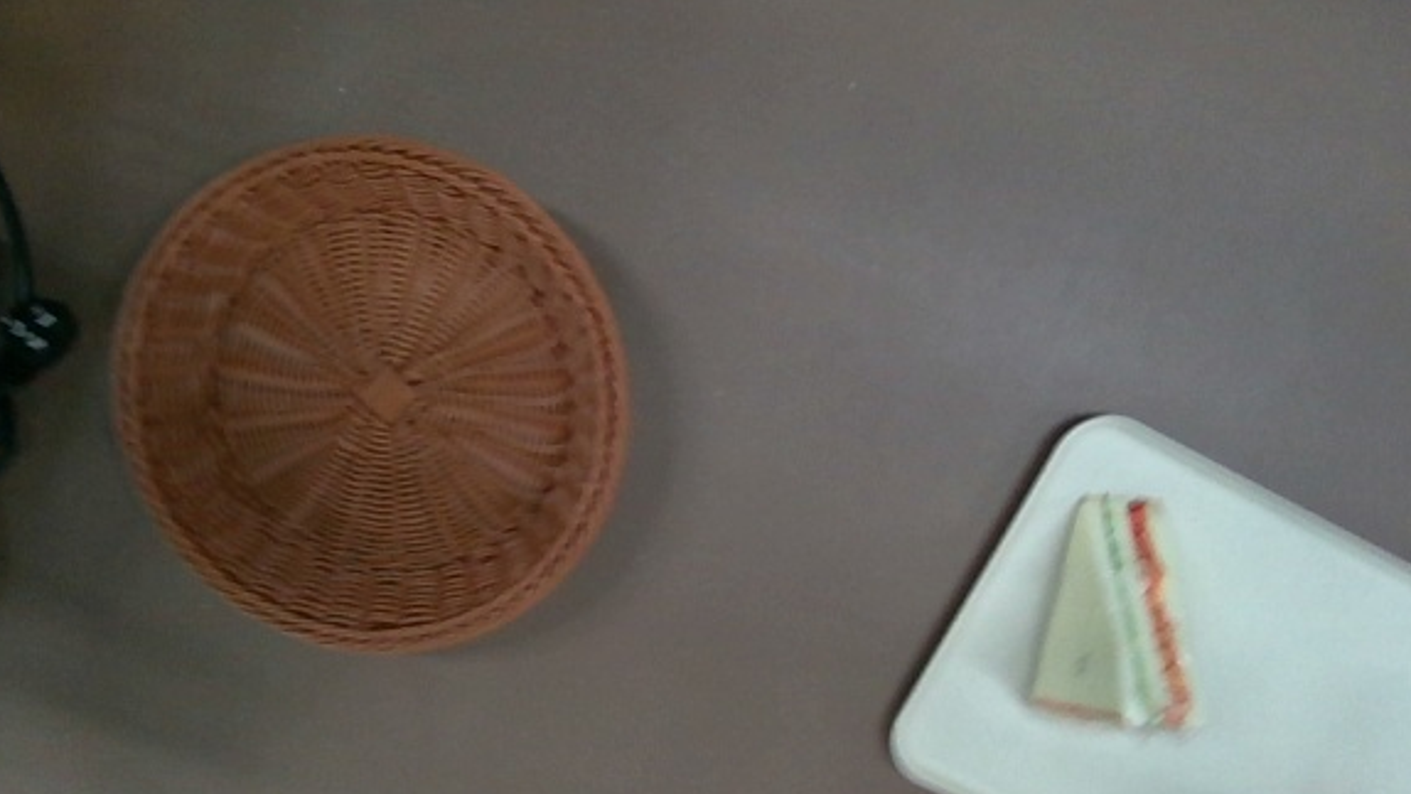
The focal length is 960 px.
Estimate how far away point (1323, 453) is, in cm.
59.1
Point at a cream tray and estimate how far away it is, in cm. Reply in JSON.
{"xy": [1326, 682], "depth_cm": 61.1}
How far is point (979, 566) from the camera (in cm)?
60.3
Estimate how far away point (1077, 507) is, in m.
0.596
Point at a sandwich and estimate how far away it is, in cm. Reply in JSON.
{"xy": [1119, 610], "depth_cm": 58.2}
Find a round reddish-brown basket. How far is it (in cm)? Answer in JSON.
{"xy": [372, 389], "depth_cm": 57.1}
